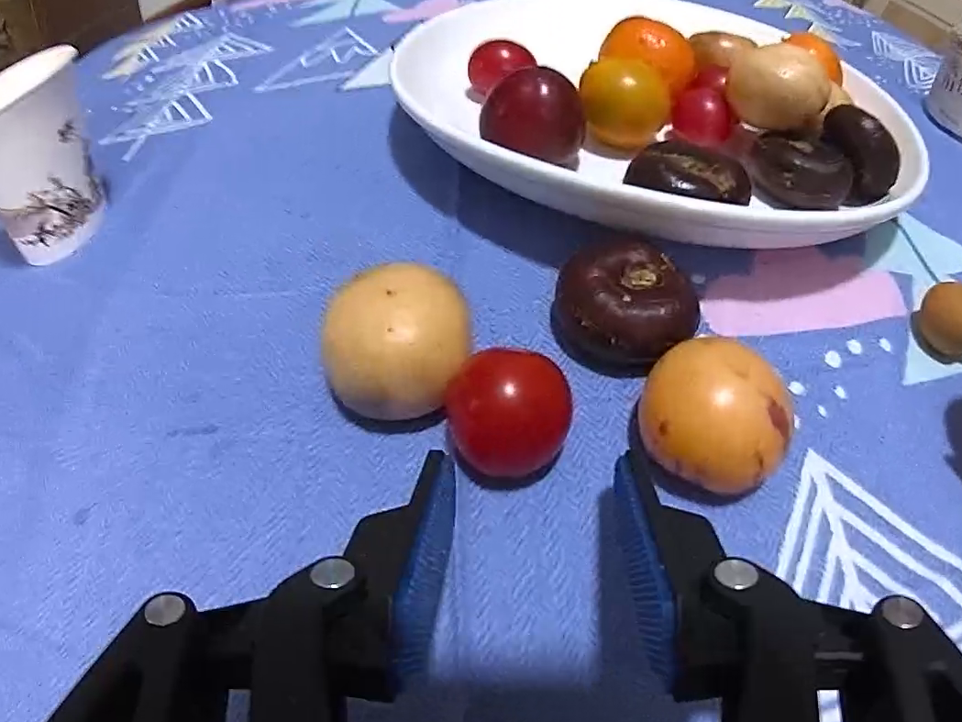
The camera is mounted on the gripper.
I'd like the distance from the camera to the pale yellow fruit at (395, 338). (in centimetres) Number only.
13.3
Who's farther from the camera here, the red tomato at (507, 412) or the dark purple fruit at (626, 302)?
dark purple fruit
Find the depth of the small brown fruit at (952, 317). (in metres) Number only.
0.158
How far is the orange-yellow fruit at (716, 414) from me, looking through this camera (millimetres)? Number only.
122
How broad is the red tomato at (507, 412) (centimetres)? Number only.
3.0
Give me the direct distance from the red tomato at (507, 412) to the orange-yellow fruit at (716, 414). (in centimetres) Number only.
4.7
